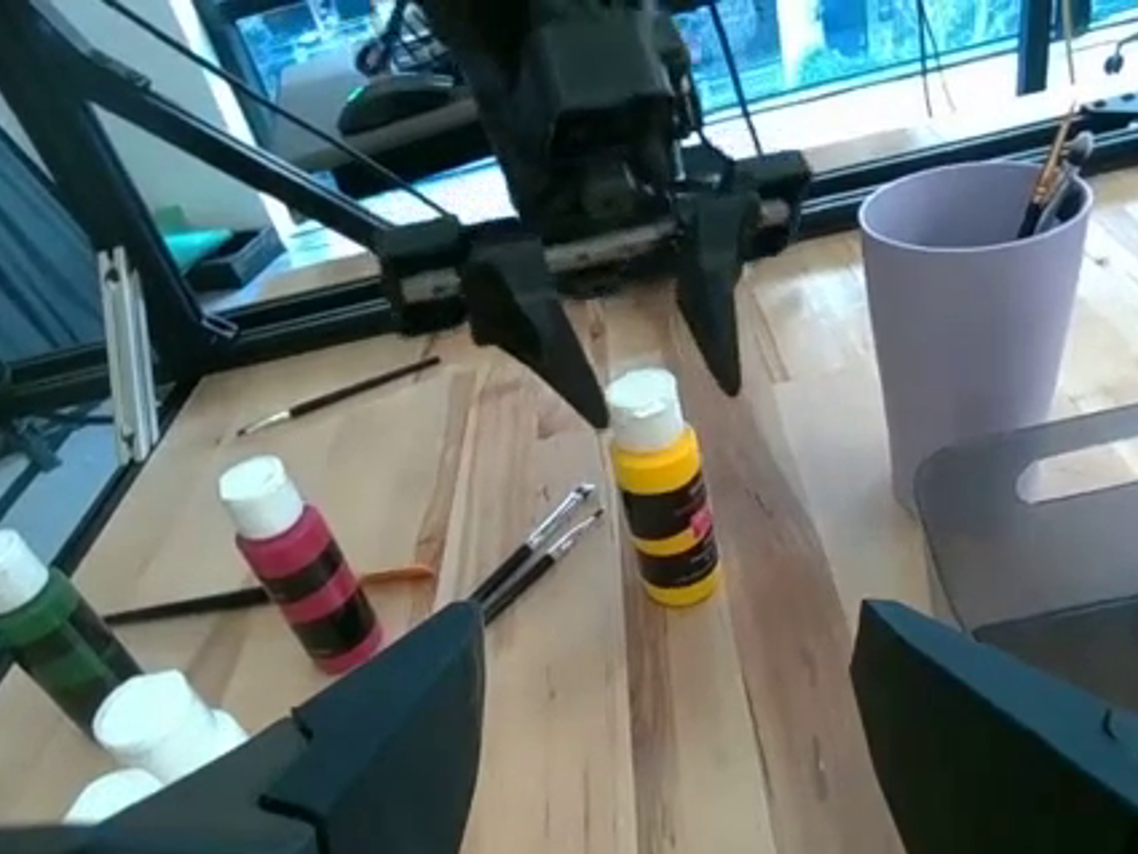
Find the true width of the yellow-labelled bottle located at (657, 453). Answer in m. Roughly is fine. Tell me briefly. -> I'd say 0.03 m.
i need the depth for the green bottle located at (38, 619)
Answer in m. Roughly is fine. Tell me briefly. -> 0.34 m.
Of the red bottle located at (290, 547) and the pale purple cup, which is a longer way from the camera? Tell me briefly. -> The red bottle, I'd say.
